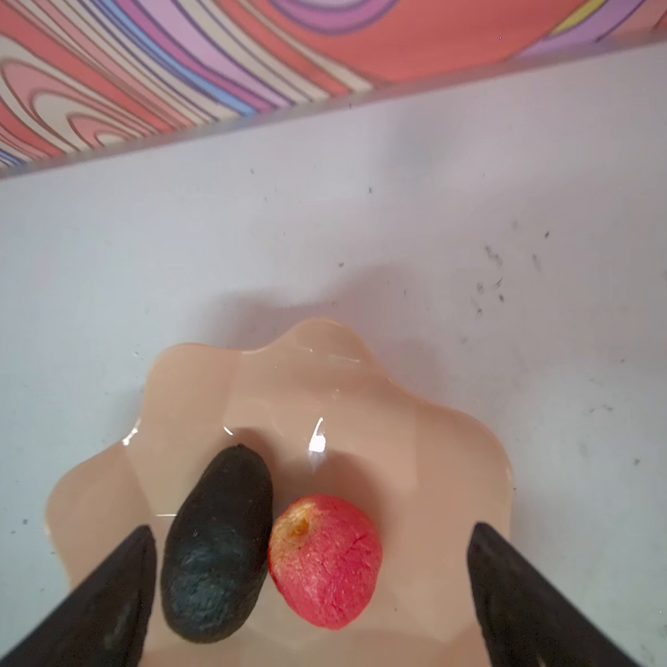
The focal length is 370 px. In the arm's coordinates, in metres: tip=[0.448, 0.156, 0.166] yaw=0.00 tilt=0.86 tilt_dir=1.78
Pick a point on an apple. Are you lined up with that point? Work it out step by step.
Apple: pixel (325, 547)
Where the gripper would land if lowered vertically: (350, 515)
Offset right in the image ≈ -0.012 m
Offset up in the image ≈ -0.013 m
Image right, in the arm's axes = (cos(yaw), sin(yaw)) = (cos(0.00), sin(0.00)) = (1.000, 0.000)
Image up, in the arm's axes = (-sin(yaw), cos(yaw)) = (0.000, 1.000)
Move = offset right · image right + offset up · image up = -0.012 · (1.000, 0.000) + (-0.013) · (0.000, 1.000) = (-0.012, -0.013) m
Target = tip + move = (0.448, 0.156) + (-0.012, -0.013) = (0.436, 0.143) m
Length of the move = √((-0.012)² + (-0.013)²) = 0.018 m
Lined up (within 0.02 m)? 0.018 < 0.02, so yes
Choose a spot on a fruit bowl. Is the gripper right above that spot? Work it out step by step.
Fruit bowl: pixel (303, 399)
Where the gripper would land if lowered vertically: (350, 515)
Offset right in the image ≈ -0.030 m
Offset up in the image ≈ 0.059 m
Image right, in the arm's axes = (cos(yaw), sin(yaw)) = (cos(0.00), sin(0.00)) = (1.000, 0.000)
Image up, in the arm's axes = (-sin(yaw), cos(yaw)) = (0.000, 1.000)
Move = offset right · image right + offset up · image up = -0.030 · (1.000, 0.000) + 0.059 · (0.000, 1.000) = (-0.030, 0.059) m
Target = tip + move = (0.448, 0.156) + (-0.030, 0.059) = (0.418, 0.215) m
Length of the move = √((-0.030)² + 0.059²) = 0.066 m
Lined up (within 0.02 m)? 0.066 ≥ 0.02, so no
